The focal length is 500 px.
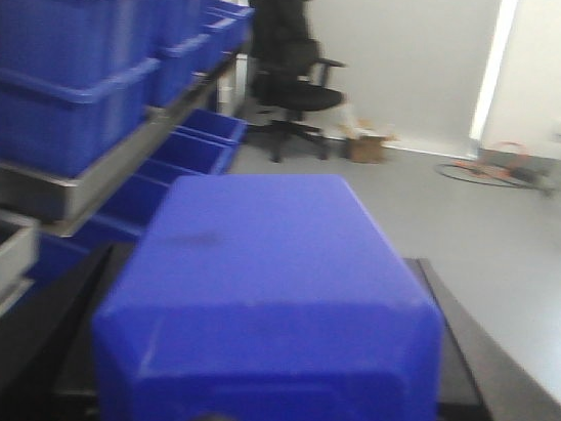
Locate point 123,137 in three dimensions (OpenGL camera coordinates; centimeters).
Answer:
(-30.4, 14.0, -96.3)

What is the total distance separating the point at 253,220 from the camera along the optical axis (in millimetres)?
103

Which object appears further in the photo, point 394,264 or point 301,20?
point 301,20

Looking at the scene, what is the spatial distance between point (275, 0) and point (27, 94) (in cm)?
249.9

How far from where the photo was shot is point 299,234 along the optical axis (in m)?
0.10

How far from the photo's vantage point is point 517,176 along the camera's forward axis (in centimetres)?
336.0

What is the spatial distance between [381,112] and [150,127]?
2.58m

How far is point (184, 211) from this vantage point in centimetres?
10.6

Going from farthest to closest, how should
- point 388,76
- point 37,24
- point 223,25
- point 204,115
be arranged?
point 388,76 > point 204,115 > point 223,25 > point 37,24

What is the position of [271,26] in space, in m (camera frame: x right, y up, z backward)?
(-0.052, 1.117, -3.024)

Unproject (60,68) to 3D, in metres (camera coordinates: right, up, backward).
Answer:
(-0.323, 0.210, -0.726)

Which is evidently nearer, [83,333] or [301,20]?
[83,333]

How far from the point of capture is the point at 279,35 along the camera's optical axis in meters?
3.04

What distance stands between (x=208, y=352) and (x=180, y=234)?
0.03 meters

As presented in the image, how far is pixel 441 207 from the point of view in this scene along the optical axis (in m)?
2.82

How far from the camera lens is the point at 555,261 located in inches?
95.03

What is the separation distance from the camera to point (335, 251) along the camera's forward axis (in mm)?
90

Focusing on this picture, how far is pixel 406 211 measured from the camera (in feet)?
8.89

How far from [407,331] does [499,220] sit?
9.529 ft

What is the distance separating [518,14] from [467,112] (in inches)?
25.32

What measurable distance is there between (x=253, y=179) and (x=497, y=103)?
11.683ft

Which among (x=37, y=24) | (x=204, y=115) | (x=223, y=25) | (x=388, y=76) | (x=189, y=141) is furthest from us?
(x=388, y=76)

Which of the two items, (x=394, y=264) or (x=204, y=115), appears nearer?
(x=394, y=264)
